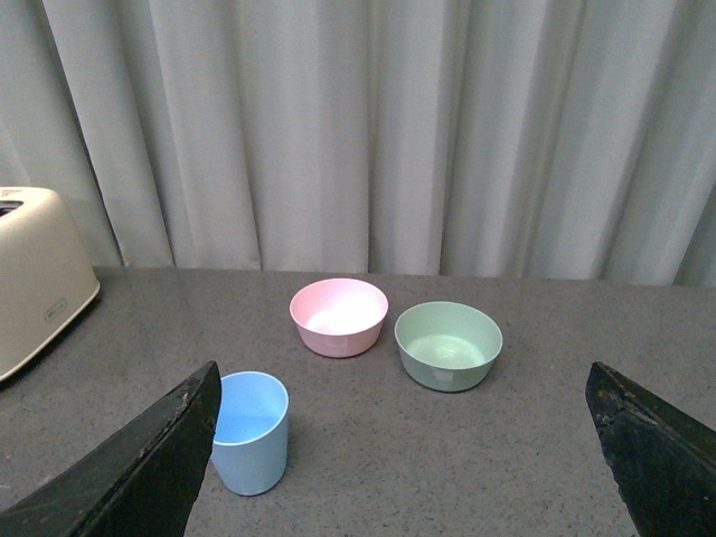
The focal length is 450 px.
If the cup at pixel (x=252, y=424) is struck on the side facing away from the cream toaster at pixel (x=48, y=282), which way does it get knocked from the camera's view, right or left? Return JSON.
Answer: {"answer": "left"}
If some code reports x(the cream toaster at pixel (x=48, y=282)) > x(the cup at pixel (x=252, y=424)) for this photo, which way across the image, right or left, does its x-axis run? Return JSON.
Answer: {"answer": "left"}
